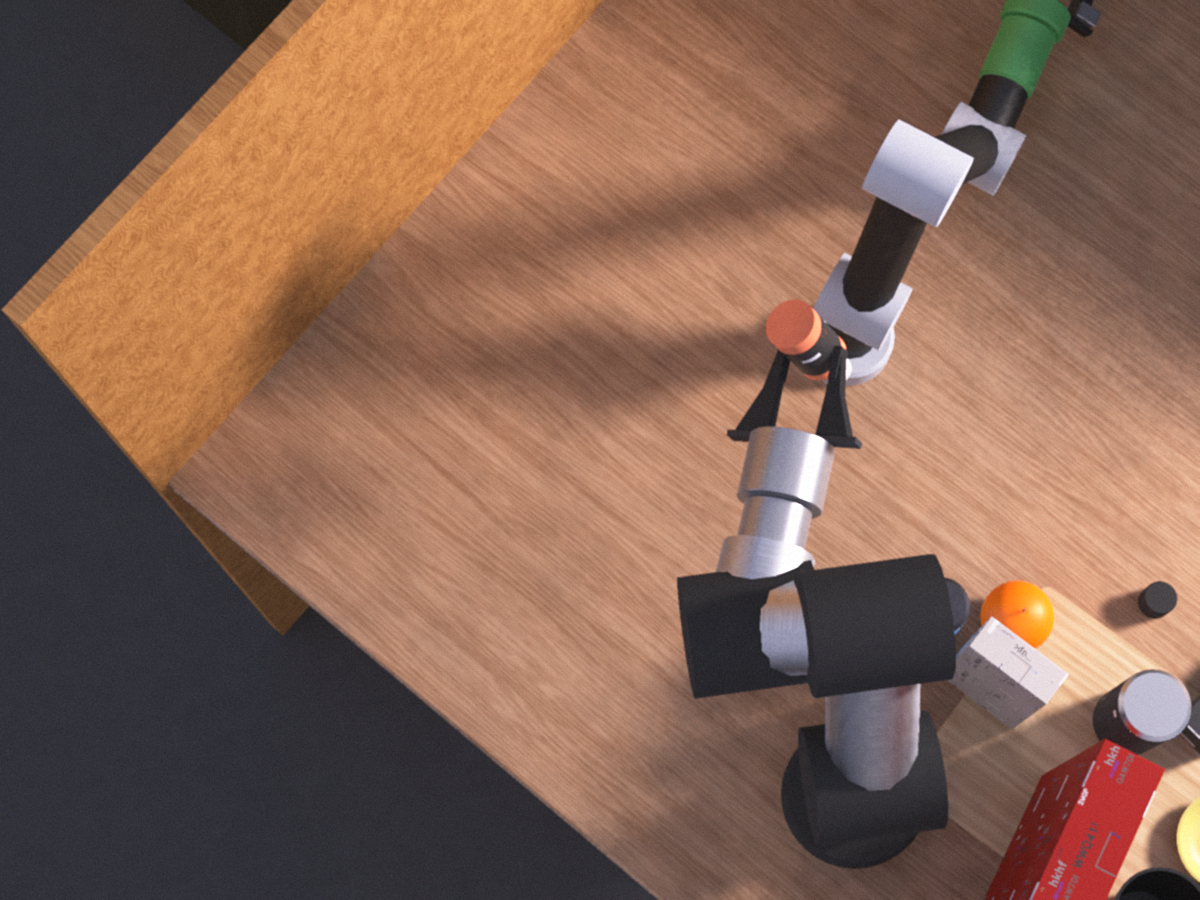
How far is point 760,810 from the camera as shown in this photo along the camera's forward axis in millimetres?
2141

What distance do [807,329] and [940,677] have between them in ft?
1.06

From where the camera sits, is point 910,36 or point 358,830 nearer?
point 910,36

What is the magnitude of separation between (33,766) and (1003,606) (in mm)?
1462

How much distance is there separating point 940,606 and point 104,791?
5.098 ft

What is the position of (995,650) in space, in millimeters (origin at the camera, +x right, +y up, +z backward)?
(351, -178, -1998)

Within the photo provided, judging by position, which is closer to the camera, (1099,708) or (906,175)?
(906,175)

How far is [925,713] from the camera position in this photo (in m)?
1.97

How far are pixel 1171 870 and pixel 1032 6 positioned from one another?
2.767ft

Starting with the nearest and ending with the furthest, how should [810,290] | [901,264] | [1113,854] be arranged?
[1113,854], [901,264], [810,290]

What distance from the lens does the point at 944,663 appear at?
1.81 m

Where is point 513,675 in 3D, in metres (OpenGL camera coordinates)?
(-0.083, -0.217, -2.174)

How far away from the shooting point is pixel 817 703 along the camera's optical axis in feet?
7.11

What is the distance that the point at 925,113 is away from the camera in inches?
91.17

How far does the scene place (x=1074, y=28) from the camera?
2.27 metres

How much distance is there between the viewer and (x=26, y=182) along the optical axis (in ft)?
10.53

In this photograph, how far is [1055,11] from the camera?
2226 millimetres
